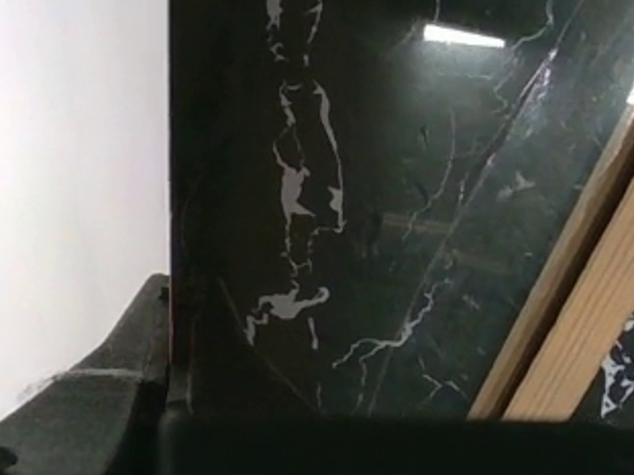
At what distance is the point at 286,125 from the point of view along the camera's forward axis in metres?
0.237

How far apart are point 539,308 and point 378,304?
0.145ft

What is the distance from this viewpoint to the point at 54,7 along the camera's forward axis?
23.5cm

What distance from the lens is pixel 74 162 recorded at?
0.260 m

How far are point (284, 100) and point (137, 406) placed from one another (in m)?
0.157

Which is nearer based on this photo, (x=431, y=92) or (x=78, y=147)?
(x=431, y=92)

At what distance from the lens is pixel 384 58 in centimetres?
22.1

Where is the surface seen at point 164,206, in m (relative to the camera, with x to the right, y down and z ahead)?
(-0.046, -0.009, 0.260)

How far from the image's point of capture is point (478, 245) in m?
0.242

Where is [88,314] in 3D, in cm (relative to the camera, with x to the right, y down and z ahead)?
(-7.6, 2.6, 29.0)

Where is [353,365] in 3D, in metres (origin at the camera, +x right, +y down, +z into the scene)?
(0.010, 0.039, 0.274)

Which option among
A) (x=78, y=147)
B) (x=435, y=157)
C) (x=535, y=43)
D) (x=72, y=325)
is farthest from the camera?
(x=72, y=325)

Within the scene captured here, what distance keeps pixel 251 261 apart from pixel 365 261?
34 millimetres

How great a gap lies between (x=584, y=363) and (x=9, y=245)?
0.178 meters

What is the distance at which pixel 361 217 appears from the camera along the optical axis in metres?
0.246

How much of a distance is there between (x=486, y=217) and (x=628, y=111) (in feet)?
0.146

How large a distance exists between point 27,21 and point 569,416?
183 millimetres

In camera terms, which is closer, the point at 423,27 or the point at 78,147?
the point at 423,27

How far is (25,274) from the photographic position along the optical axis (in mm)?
288

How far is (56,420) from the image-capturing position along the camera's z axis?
0.083m

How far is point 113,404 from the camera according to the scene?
87 mm

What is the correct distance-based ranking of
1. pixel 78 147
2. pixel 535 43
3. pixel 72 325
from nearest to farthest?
pixel 535 43, pixel 78 147, pixel 72 325

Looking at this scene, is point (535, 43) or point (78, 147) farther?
point (78, 147)
